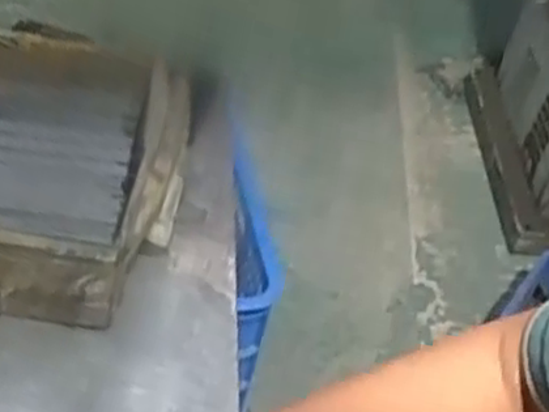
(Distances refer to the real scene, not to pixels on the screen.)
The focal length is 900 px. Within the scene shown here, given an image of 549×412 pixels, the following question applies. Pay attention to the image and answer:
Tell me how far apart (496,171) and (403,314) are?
0.334 m

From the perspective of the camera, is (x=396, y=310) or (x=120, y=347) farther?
(x=396, y=310)

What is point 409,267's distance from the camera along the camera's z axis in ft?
5.097

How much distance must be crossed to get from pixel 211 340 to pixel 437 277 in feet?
3.376

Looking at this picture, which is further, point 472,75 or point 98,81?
point 472,75

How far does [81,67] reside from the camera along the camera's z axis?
580 mm

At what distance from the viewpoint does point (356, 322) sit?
1.429 m

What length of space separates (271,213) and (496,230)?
365mm

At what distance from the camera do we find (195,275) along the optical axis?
1.836 ft

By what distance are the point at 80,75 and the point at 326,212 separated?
101.1cm

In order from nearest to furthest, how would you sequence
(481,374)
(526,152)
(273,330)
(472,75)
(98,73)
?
(481,374)
(98,73)
(273,330)
(526,152)
(472,75)

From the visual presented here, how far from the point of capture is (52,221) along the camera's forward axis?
21.97 inches

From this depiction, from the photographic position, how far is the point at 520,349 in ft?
1.308

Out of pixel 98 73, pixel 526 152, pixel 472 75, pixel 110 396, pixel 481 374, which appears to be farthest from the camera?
pixel 472 75

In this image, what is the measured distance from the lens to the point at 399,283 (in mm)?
1508

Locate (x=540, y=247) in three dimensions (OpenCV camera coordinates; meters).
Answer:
(0.420, 0.067, 1.500)

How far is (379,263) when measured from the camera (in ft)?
5.045

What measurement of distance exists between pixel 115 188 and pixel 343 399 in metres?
0.234

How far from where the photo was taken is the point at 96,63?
579 mm

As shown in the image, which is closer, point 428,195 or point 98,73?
point 98,73

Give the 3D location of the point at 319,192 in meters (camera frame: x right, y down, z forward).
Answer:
(0.076, -0.022, 1.578)

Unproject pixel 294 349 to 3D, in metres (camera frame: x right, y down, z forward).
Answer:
(0.029, 0.213, 1.348)

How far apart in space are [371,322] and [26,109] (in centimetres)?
93.8
